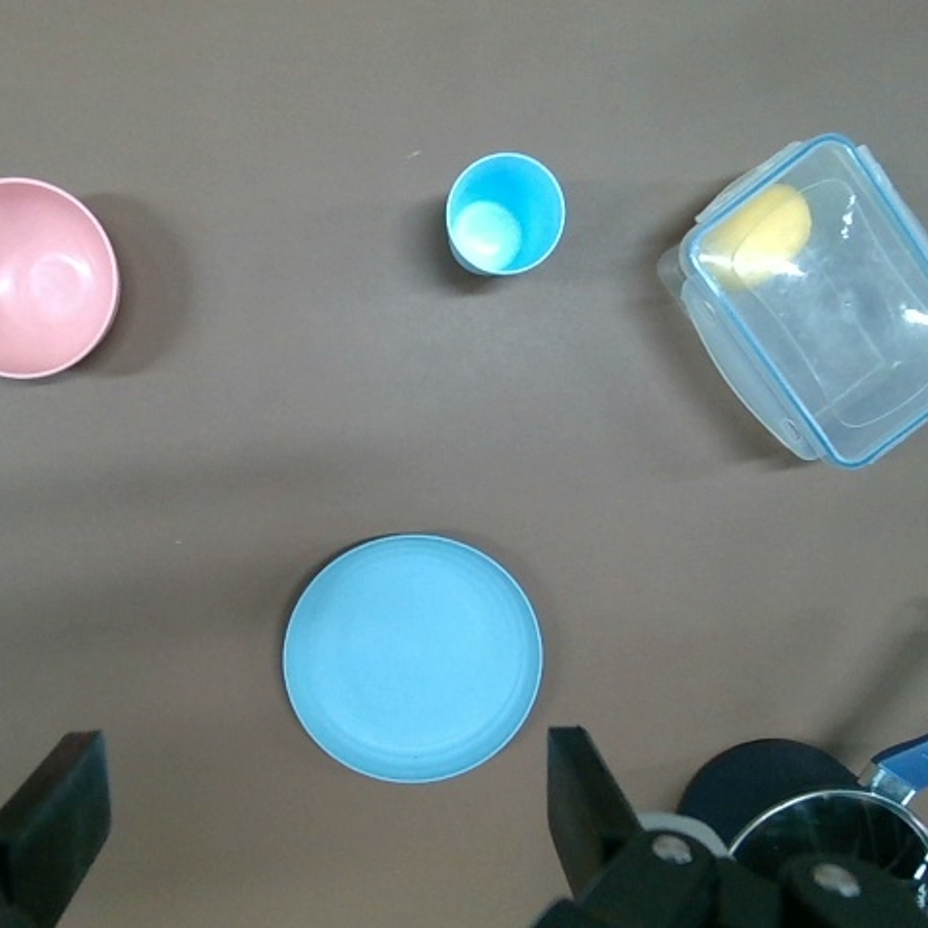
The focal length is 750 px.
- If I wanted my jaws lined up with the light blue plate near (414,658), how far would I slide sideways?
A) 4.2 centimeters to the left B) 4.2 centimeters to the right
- B
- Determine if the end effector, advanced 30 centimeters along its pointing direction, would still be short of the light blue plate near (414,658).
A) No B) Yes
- B
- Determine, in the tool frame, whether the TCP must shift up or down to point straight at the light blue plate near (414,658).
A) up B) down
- B
